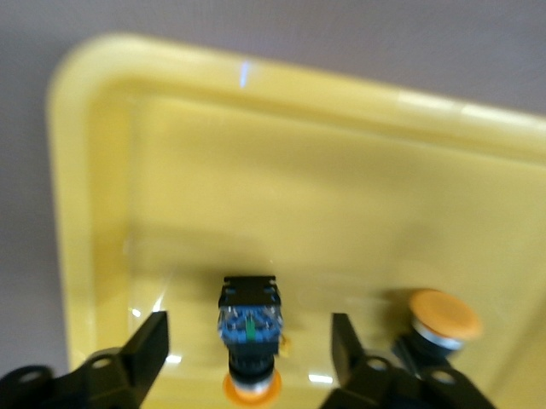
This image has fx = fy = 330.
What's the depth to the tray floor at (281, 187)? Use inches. 7.2 inches.
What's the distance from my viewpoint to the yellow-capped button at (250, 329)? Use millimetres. It's about 182 millimetres away.
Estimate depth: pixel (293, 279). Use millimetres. Approximately 208 millimetres.
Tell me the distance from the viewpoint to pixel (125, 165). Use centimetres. Depth: 17.0 centimetres.
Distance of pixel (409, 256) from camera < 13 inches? Yes
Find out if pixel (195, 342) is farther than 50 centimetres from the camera No
